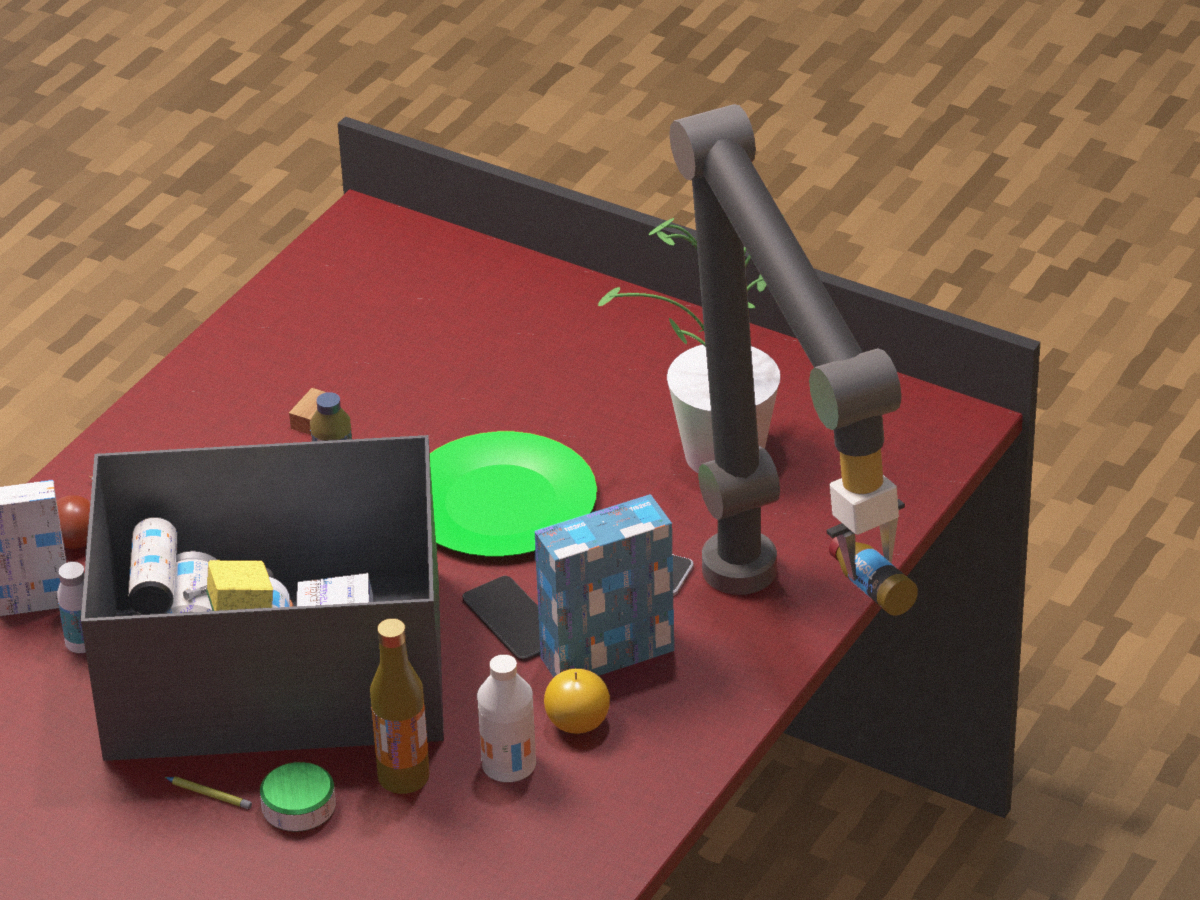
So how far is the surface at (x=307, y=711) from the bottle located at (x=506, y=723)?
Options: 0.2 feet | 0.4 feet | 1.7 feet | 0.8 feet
0.8 feet
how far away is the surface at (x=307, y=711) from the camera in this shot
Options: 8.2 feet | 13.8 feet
13.8 feet
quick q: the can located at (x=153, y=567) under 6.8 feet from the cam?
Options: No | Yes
No
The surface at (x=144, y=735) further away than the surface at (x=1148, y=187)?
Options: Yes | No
No
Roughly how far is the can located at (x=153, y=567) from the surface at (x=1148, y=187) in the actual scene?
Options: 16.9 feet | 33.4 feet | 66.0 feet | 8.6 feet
8.6 feet
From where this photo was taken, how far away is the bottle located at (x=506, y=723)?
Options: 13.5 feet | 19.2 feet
13.5 feet
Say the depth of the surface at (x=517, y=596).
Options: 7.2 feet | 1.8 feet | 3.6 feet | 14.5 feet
14.5 feet
